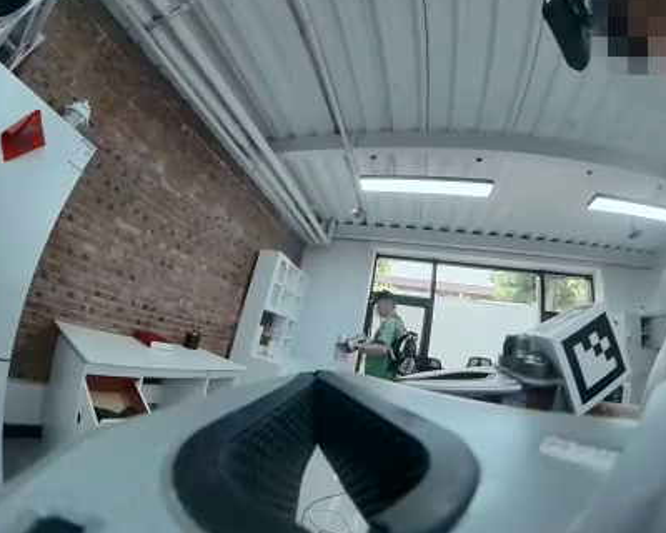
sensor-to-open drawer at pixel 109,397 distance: 0.90 m
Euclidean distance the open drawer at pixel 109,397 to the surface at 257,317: 1.70 m
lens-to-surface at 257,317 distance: 2.56 m
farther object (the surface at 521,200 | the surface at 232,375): the surface at 521,200
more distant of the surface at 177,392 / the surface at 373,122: the surface at 373,122
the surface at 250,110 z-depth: 2.10 m
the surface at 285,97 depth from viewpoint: 1.92 m
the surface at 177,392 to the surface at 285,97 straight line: 2.57 m
